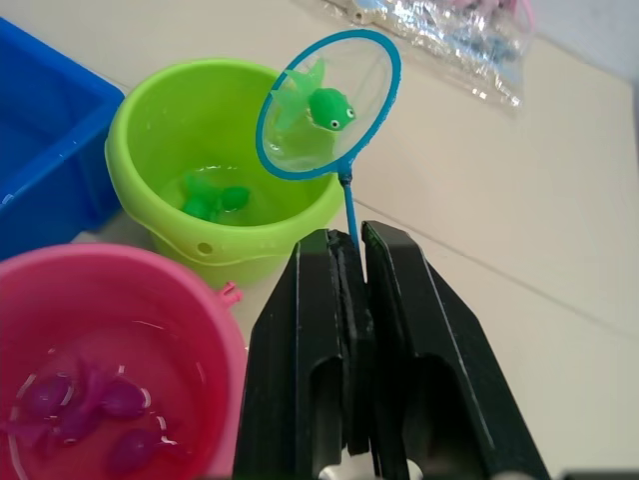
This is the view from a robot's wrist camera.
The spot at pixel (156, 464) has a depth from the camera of 17.6cm.
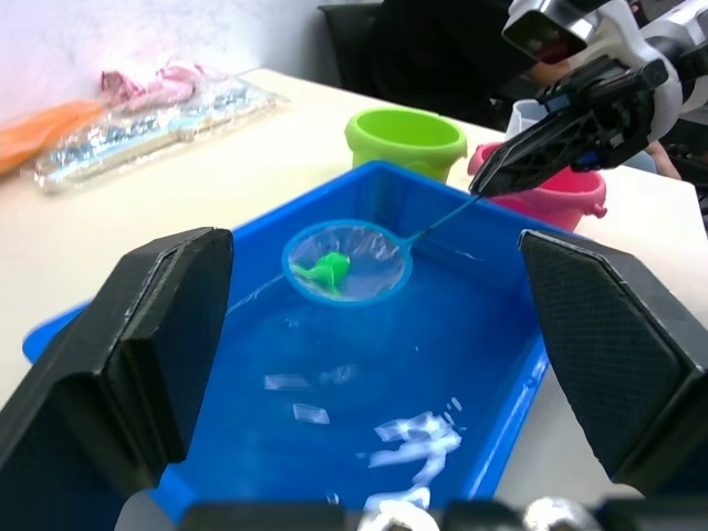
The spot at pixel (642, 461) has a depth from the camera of 6.3cm.
